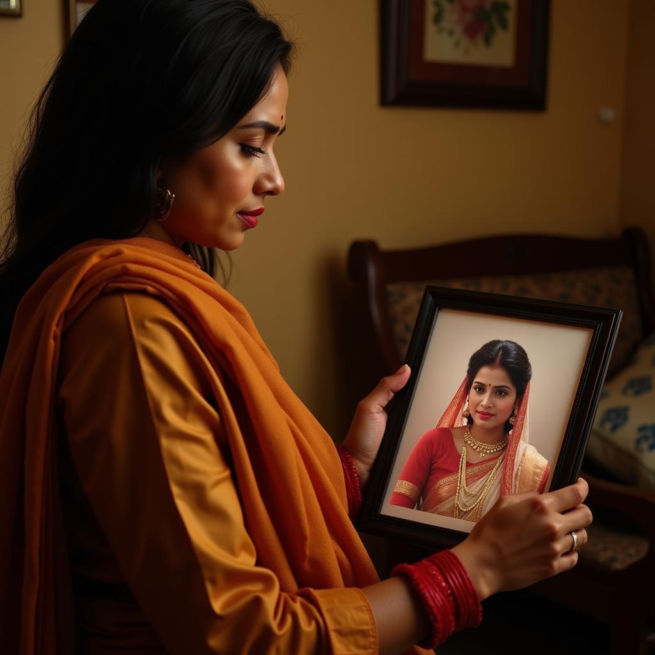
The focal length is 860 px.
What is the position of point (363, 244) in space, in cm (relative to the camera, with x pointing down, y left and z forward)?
(-25, -11, 254)

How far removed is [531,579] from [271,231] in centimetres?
159

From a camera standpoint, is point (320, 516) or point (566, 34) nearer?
point (320, 516)

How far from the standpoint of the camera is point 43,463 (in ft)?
3.35

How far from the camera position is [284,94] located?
1180 mm

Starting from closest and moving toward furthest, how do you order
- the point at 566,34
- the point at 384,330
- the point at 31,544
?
the point at 31,544, the point at 384,330, the point at 566,34

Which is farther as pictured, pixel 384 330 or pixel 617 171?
pixel 617 171

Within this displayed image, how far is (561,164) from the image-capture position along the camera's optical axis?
10.2ft

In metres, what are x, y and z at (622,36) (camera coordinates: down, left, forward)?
(-1.07, -1.09, 3.17)

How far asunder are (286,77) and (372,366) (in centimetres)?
140

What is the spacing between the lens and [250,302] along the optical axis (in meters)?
2.53

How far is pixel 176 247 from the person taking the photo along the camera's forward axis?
119cm

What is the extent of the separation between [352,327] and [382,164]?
523 mm

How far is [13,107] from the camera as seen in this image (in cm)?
208

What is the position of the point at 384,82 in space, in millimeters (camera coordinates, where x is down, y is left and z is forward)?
(-755, -176, 2643)

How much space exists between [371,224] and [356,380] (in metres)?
0.50

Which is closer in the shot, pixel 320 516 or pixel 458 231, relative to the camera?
pixel 320 516

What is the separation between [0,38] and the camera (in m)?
2.04

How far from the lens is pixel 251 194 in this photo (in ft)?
3.90

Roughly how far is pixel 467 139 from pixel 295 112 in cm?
68

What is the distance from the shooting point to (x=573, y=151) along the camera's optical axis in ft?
10.3

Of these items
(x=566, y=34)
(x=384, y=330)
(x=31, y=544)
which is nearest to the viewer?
(x=31, y=544)

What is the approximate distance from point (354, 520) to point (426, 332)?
0.33m
